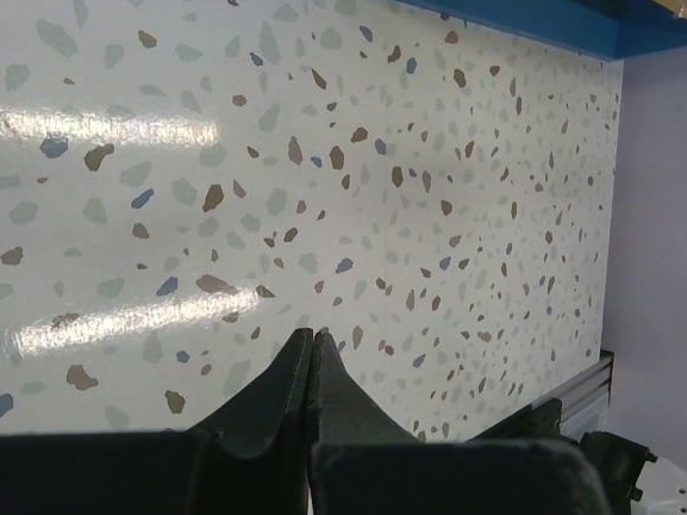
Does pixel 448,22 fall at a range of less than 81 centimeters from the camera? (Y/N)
Y.
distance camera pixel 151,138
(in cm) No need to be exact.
That's 28 centimeters.
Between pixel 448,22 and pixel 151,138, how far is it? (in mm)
Just about 306 millimeters.
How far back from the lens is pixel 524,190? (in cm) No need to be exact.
56 centimeters.
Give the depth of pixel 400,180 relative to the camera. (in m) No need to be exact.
About 0.42 meters.
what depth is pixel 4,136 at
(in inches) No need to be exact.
About 9 inches from the camera.
